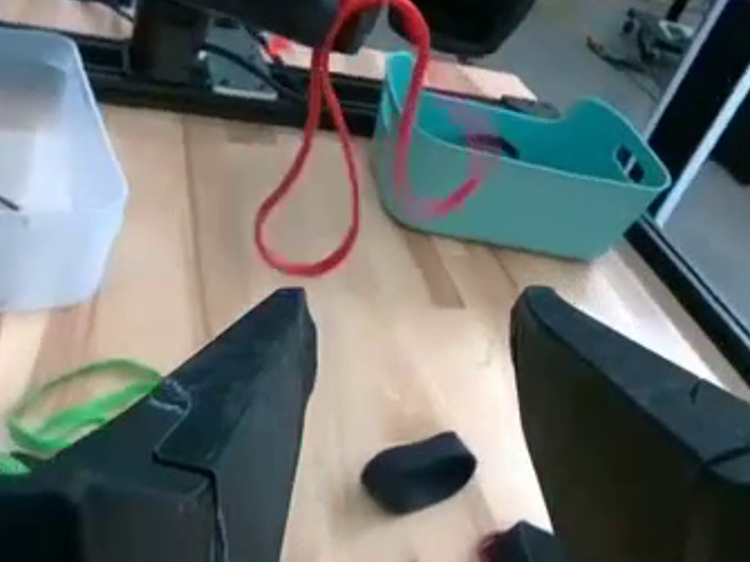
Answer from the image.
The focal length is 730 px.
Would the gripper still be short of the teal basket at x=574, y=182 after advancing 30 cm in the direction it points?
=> Yes.
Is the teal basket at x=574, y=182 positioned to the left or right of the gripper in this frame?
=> Right, I think.
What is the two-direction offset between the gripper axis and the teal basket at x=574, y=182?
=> It's 13.2 cm to the right and 10.0 cm down.
